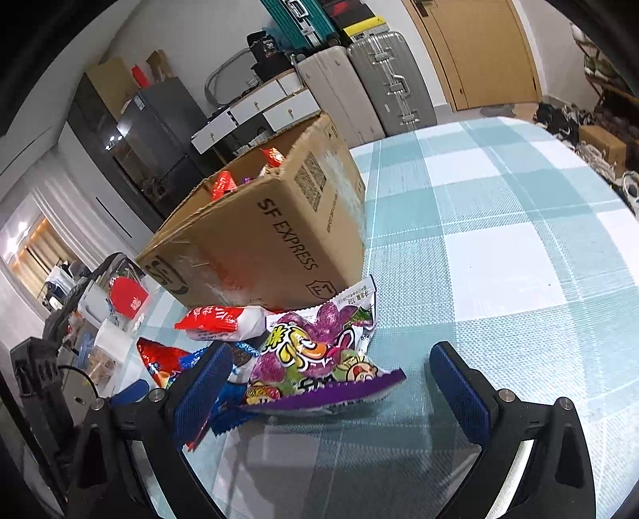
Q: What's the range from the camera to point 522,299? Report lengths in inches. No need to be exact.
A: 5
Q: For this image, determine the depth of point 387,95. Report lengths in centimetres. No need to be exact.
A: 127
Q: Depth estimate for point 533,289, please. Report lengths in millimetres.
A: 124
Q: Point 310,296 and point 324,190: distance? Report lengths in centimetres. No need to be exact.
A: 8
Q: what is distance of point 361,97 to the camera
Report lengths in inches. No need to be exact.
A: 53
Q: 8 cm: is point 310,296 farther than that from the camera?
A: Yes
